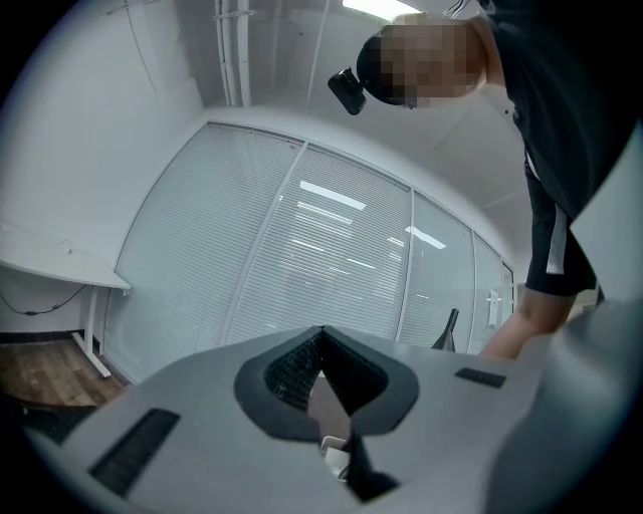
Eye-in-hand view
### I want to know how far the surface at (267,237) is from the surface at (249,157). Give it in cm. Return JSON.
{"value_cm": 72}

### Which sits in front relative to the camera, the surface at (352,138) or the surface at (234,307)? Return JSON.
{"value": "surface at (234,307)"}

### Tell me the distance from the viewpoint to the surface at (267,237). Give it in cm. Return JSON.
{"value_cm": 94}

### Please report the distance between the lens and the surface at (301,203). Give it in cm. Return JSON.
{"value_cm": 104}

### Has the surface at (210,175) got more than 40 cm of space between it and the camera? Return JSON.
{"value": true}

### Now find how far the surface at (234,307) is from the surface at (352,138). Give it in cm. Return JSON.
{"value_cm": 181}

### I want to know how far the surface at (249,157) is from the camera. Give it in cm. Return JSON.
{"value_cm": 103}

### What distance separates the surface at (364,196) from the camera? Give it in cm. Return JSON.
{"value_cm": 117}

